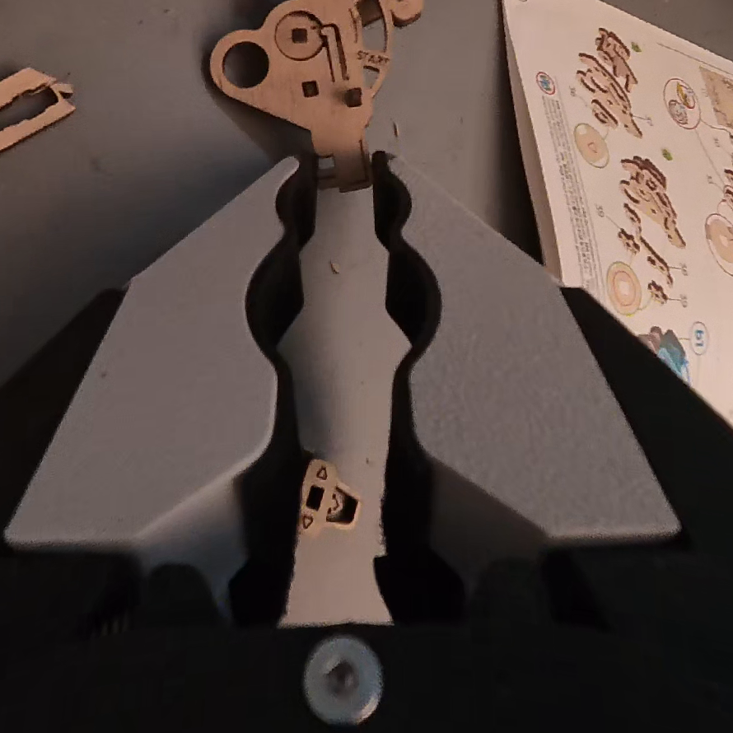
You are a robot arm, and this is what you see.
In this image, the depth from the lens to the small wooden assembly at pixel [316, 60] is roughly 14 cm.
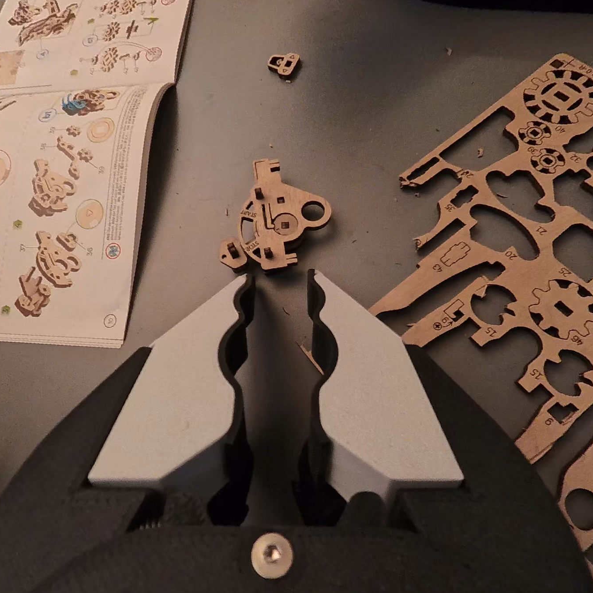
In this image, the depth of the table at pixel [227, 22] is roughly 21 cm.
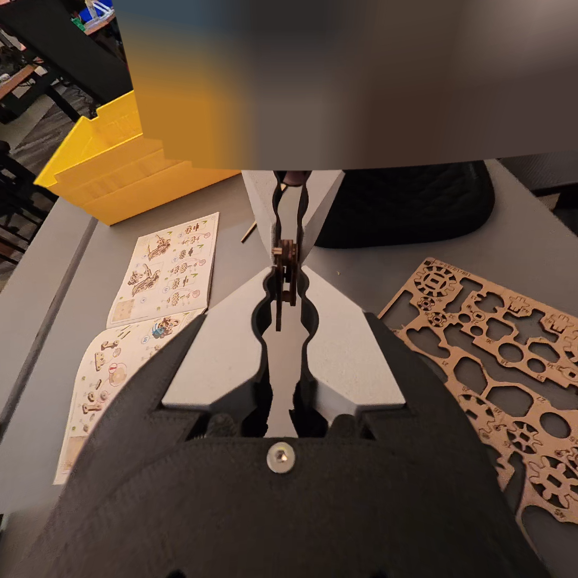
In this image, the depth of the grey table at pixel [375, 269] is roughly 23 cm.
